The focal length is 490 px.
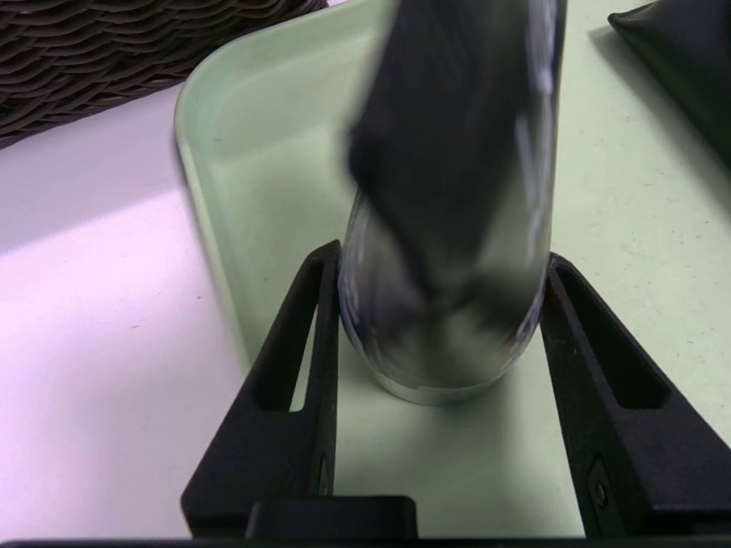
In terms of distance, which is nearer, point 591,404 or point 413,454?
point 591,404

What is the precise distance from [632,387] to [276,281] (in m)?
0.10

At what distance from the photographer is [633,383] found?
0.10 m

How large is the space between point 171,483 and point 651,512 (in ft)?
0.39

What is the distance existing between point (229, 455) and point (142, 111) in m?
0.16

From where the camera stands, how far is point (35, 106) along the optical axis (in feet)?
0.59

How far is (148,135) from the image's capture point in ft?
0.62

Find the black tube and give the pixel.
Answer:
(453,191)

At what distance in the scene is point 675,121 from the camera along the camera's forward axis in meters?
0.16

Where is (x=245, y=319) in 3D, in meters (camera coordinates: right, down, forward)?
(-0.036, 0.014, 0.152)

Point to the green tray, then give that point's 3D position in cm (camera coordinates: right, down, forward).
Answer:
[671,304], at (8.9, 0.9, 13.7)

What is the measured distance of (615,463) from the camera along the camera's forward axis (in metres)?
0.08

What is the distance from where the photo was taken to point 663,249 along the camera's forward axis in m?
0.14

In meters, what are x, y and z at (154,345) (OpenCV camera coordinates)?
(-0.064, 0.022, 0.153)

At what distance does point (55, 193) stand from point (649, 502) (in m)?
0.20

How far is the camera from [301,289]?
123mm

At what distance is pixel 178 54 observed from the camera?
0.18 meters

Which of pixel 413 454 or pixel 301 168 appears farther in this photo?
pixel 301 168
